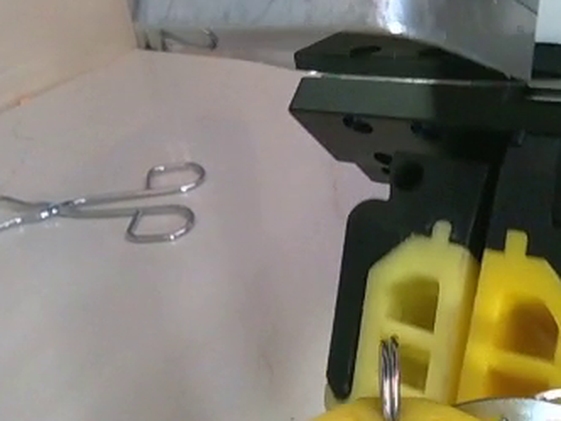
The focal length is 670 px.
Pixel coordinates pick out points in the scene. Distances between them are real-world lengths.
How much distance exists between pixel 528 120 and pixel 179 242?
378 millimetres

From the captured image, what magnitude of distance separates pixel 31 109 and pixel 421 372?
26.55 inches

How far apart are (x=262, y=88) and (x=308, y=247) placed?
303 mm

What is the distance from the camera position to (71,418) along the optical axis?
347 millimetres

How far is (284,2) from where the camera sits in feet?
0.26

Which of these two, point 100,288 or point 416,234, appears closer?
point 416,234

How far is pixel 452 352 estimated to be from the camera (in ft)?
0.37

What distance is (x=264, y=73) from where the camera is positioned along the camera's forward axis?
2.421 ft

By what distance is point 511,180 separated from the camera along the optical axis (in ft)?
0.36

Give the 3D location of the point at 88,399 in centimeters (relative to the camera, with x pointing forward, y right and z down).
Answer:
(35.7, -9.5, 9.5)

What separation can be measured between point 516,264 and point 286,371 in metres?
0.26

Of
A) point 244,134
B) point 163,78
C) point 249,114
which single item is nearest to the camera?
point 244,134

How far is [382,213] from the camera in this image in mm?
127

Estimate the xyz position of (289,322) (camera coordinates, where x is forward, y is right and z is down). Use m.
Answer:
(0.384, 0.006, 0.063)

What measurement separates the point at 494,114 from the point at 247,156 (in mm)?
460

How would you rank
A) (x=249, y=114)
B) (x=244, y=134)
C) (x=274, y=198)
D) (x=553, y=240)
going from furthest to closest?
(x=249, y=114) → (x=244, y=134) → (x=274, y=198) → (x=553, y=240)

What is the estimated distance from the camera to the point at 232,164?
56.1 cm

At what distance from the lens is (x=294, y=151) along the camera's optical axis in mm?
569

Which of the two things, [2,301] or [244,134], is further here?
[244,134]

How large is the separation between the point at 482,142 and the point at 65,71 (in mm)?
785

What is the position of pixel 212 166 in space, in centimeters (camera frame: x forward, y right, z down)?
(56.3, -5.4, -3.7)

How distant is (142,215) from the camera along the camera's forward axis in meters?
0.51

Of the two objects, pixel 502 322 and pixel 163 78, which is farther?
pixel 163 78
